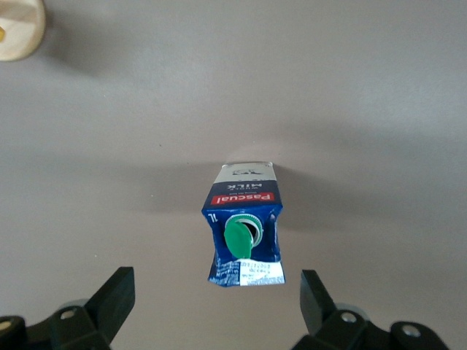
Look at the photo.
Going 190 mm along the direction the fingers point: short of the dark blue milk carton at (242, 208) still?
no
How far do I shift left or right to line up with the dark blue milk carton, in mm?
right by 16 mm
